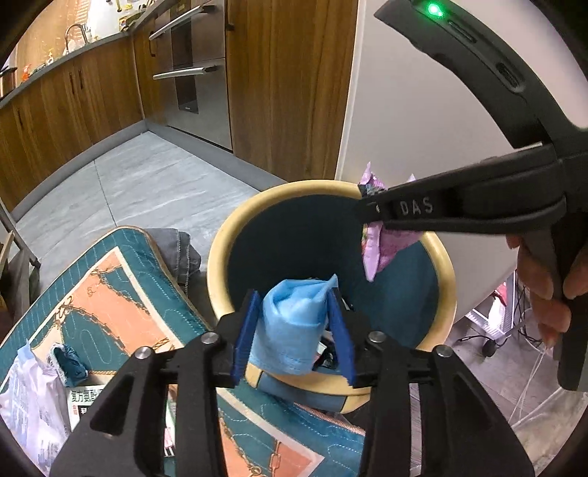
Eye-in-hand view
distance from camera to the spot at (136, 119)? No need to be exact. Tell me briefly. About 109 cm.
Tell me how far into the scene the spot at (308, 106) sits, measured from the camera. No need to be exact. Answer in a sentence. That's 40 cm.
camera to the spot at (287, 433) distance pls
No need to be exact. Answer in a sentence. Its depth is about 13 cm.
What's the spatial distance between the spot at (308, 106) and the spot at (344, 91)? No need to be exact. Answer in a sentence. The distance is about 9 cm.
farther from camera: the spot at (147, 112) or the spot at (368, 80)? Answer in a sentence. The spot at (147, 112) is the more distant one.
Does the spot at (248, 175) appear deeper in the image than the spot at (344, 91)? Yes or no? yes
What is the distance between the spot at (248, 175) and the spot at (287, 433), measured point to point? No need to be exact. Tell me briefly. Estimated: 69 cm.
